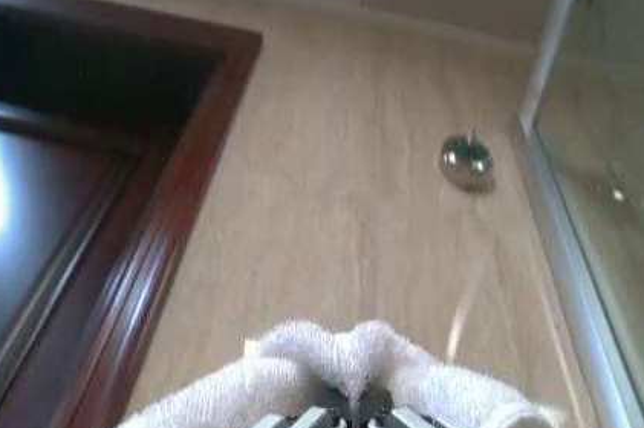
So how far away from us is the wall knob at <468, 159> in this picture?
769 mm
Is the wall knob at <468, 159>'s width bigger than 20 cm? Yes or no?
No
